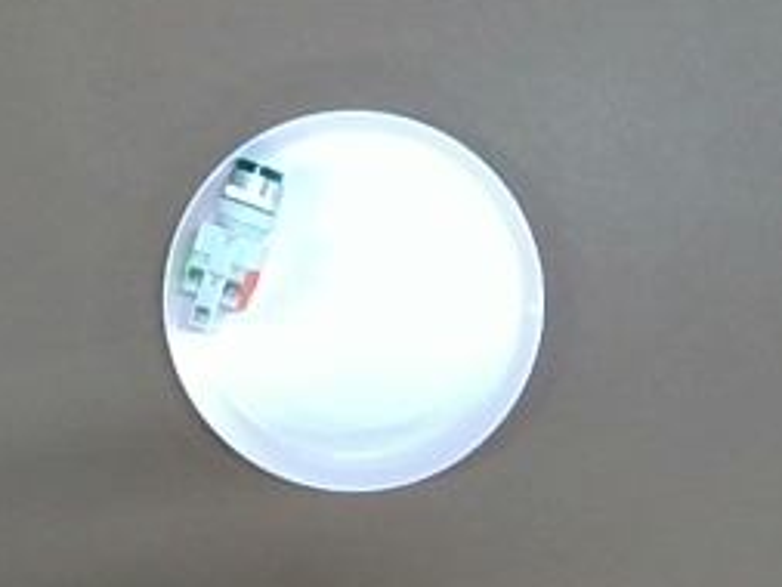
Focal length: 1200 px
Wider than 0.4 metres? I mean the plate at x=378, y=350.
No.
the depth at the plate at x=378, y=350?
The plate at x=378, y=350 sits about 0.596 metres away.
